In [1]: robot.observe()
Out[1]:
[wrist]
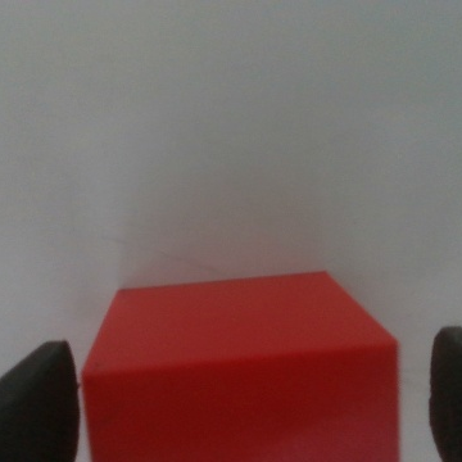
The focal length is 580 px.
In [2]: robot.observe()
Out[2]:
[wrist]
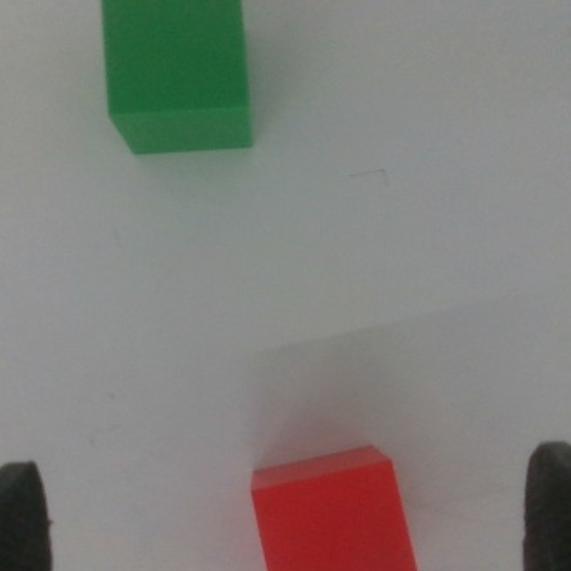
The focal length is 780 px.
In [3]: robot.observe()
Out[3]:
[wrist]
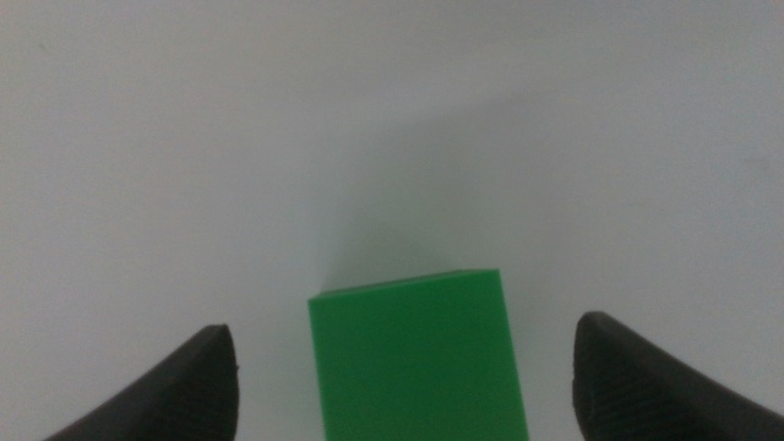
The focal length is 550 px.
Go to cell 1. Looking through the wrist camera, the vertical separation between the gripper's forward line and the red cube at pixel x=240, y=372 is 14 mm up.
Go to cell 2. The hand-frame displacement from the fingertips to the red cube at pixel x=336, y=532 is 17 mm right, 79 mm down and 103 mm forward.
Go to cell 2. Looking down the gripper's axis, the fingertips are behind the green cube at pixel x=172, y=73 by 164 mm.
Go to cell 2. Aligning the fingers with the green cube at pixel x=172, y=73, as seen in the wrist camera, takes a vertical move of 53 mm up.
